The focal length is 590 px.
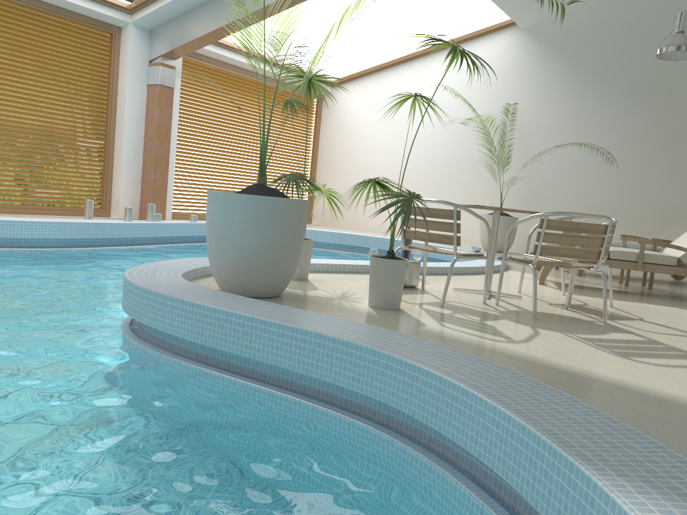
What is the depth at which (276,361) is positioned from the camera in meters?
2.78

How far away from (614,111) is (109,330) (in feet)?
31.2

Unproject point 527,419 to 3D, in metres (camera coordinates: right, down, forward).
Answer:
(0.55, 0.48, 1.76)

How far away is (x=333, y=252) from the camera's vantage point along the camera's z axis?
10.2 m

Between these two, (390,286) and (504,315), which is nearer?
(390,286)

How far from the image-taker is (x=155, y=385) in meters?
2.74

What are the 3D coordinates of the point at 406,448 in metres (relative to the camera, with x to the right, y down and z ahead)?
(0.24, 0.74, 2.30)

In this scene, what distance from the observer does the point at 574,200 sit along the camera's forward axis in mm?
10684

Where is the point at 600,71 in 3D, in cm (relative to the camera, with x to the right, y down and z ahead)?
(448, -325, 1038)

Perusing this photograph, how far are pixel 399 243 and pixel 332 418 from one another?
759 centimetres

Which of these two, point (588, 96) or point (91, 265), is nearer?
point (91, 265)

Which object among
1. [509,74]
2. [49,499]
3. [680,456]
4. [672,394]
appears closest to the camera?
[680,456]

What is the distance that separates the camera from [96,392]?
8.44ft

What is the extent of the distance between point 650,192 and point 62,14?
9611 millimetres

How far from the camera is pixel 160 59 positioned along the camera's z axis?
9442 mm

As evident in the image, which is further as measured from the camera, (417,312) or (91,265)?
(91,265)

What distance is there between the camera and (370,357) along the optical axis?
2.46m

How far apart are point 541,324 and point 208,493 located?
8.56 feet

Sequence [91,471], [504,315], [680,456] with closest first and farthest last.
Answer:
1. [680,456]
2. [91,471]
3. [504,315]

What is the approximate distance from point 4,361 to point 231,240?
1.35 metres

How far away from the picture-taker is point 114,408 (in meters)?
2.41

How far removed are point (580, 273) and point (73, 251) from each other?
619 centimetres

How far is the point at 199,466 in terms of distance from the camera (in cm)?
199
